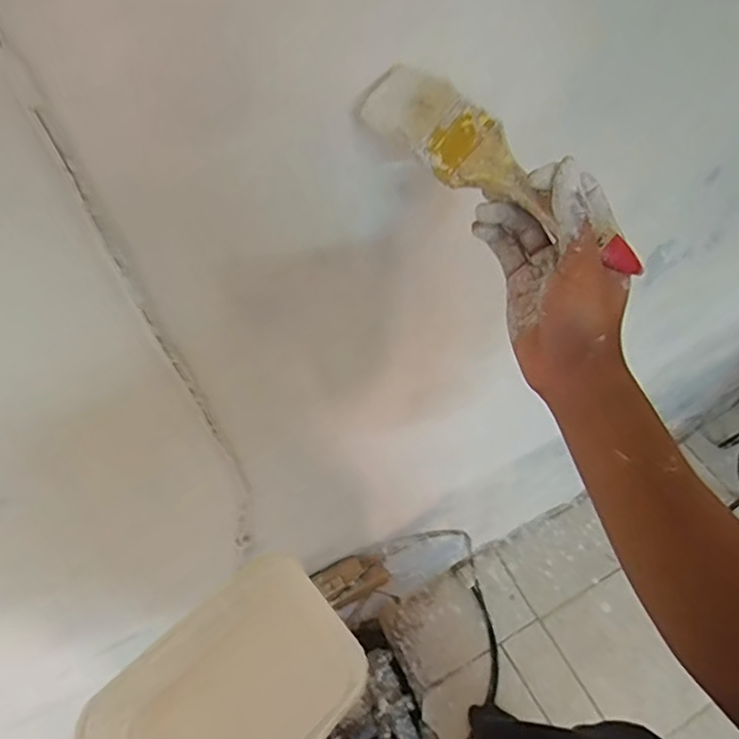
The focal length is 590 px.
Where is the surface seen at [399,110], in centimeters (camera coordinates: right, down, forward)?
(1.7, -14.8, 33.6)

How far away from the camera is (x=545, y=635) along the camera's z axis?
120.7cm

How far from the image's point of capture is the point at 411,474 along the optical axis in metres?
0.903

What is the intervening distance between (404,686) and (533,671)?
0.853ft

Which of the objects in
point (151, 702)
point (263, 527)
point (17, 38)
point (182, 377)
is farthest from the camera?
point (263, 527)

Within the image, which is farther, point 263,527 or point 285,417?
point 263,527

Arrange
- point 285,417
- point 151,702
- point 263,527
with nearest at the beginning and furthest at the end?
point 151,702, point 285,417, point 263,527

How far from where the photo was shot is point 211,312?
43.0 cm

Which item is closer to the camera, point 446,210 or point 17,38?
point 17,38

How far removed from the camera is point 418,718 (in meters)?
1.132

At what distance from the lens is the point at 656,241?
1.012m

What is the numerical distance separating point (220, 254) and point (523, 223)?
201 millimetres

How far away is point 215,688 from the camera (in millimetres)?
413

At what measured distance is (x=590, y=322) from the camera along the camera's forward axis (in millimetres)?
307

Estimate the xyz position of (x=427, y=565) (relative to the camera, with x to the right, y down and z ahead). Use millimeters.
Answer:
(126, 426, 1273)

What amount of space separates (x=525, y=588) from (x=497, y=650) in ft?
0.457

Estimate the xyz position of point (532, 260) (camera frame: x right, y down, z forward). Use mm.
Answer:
(100, -67, 358)

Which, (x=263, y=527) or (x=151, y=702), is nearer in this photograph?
(x=151, y=702)

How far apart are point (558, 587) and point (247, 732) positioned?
38.61 inches

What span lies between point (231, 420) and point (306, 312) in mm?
134

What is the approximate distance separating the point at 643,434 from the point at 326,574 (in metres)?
0.693

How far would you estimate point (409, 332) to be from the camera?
543mm

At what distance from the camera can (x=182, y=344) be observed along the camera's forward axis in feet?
1.434
